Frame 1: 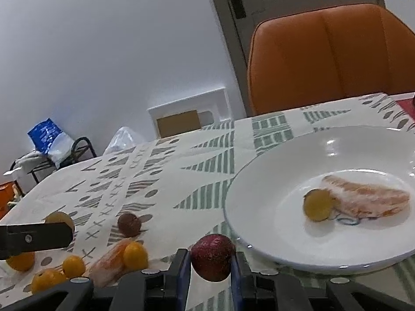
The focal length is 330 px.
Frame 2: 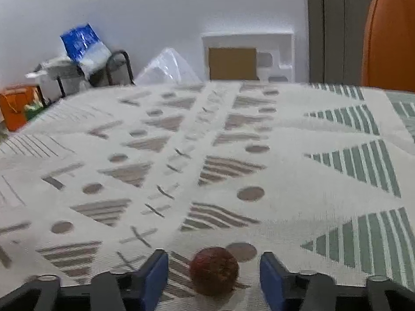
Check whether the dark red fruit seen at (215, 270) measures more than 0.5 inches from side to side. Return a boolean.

True

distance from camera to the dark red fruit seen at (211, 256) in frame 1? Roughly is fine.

Around 5 inches

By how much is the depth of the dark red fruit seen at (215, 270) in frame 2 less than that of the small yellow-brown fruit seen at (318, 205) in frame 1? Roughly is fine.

4 inches

